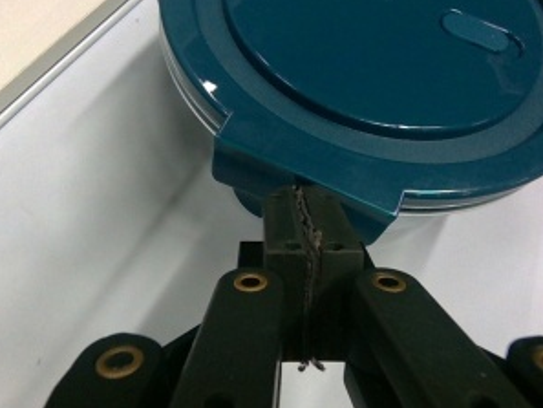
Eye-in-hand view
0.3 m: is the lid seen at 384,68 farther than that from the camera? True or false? false
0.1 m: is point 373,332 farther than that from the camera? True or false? false
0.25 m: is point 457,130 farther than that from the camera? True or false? false
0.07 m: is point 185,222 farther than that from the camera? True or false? true
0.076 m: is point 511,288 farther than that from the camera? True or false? true
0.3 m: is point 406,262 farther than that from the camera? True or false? false
